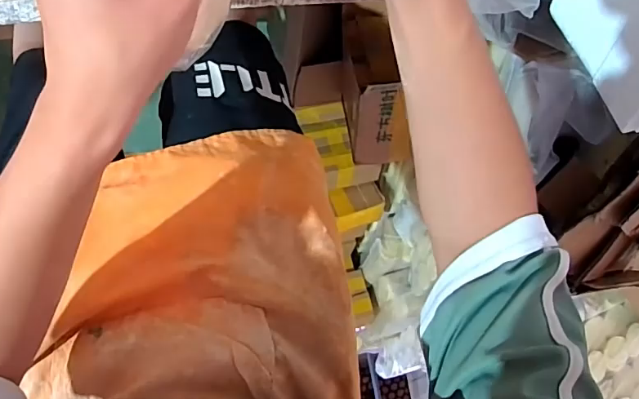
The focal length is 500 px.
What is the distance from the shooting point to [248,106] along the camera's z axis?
527 millimetres

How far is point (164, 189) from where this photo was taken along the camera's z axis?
1.482 feet

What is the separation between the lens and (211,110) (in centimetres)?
52.7

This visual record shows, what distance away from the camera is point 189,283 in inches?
17.14

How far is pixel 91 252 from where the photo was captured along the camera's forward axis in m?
0.424

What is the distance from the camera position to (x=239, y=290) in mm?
442

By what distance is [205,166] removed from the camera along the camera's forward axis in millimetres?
468

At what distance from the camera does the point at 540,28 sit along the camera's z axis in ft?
2.227

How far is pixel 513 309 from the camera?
1.004ft

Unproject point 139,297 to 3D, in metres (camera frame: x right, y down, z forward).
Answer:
(-0.151, 0.090, 0.418)
